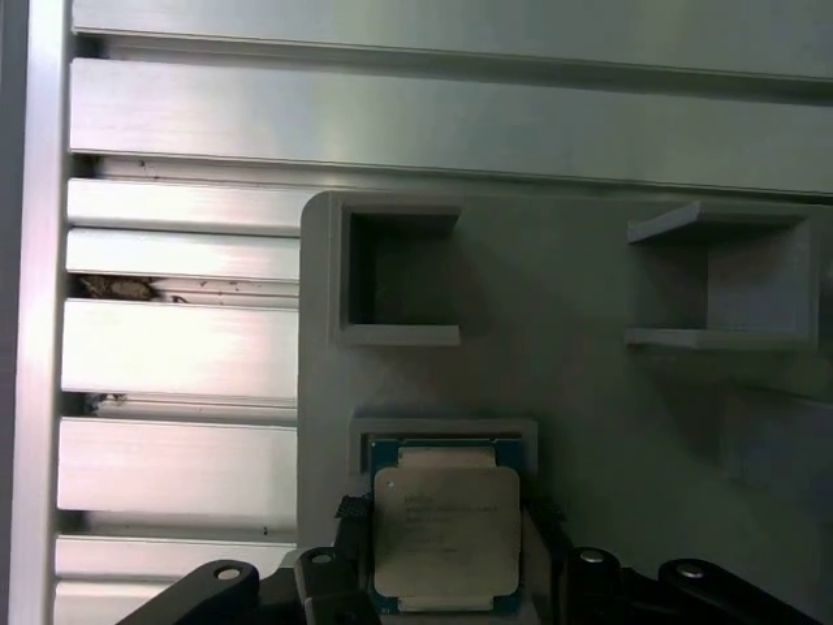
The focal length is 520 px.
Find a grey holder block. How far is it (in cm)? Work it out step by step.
Position in the image: (730, 270)
Opposite edges: (641, 274), (817, 278)
Apparent size = sqrt((817 - 641)^2 + (278 - 274)^2) = 176 px
True size ≈ 4.8 cm
Distance = focal length * true size / apparent size = 520 * 4.8 / 176 = 14.2 cm
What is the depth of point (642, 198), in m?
0.176
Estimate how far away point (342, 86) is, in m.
0.170
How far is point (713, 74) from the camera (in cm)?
17.5
